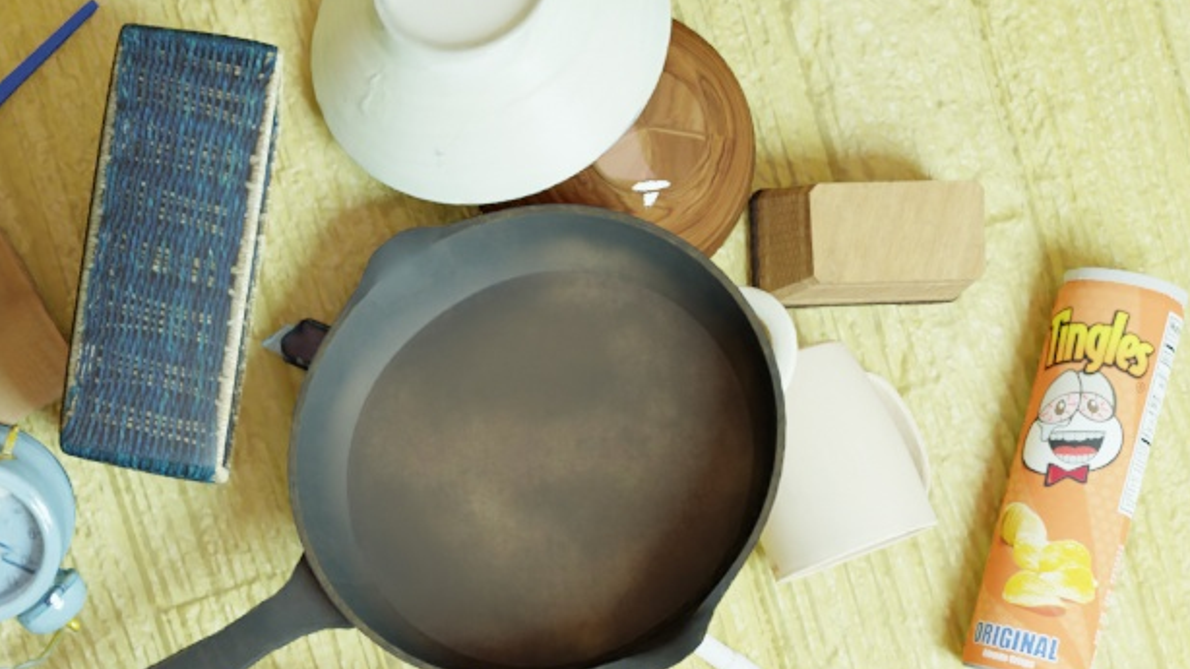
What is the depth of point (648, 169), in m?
0.837
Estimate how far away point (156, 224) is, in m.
0.770
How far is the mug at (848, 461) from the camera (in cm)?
89.1
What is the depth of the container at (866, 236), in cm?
89.4
